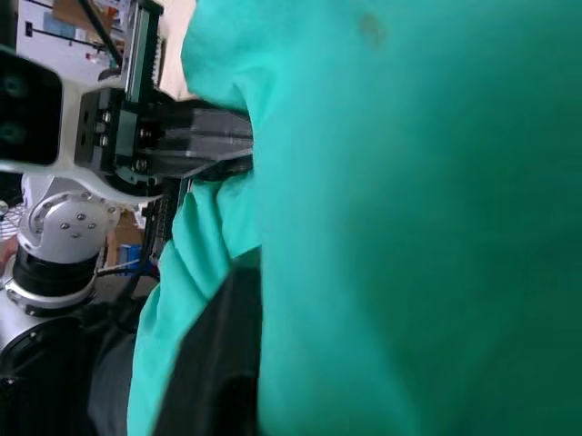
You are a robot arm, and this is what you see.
**Now find how far the spot at pixel x=95, y=192 is from the spot at pixel x=186, y=261. Use meters. Just the number.**
0.084

**Does the spot at pixel x=221, y=286 sit beyond the 0.03 m mark from the camera?**
yep

**Tell me the distance from the viewpoint to the spot at pixel x=186, y=261. Use meters. Just the number.**
0.116

**Guess how far the spot at pixel x=15, y=331 is from the lens. Use meters. Just the number.**
0.268

**How do the spot at pixel x=67, y=318 and the spot at pixel x=95, y=192 compare, which is closer to the camera?**
spot at pixel x=95, y=192

**What is the depth value of the spot at pixel x=438, y=44, in meters? Just the number.**
0.073

**Work out how far the spot at pixel x=137, y=183 is from the camera's viewpoint. Use meters. Just the number.**
0.168

**Based on this photo, what's the distance between the spot at pixel x=67, y=318 and the spot at pixel x=438, y=44, in meters? Just the number.**
0.329

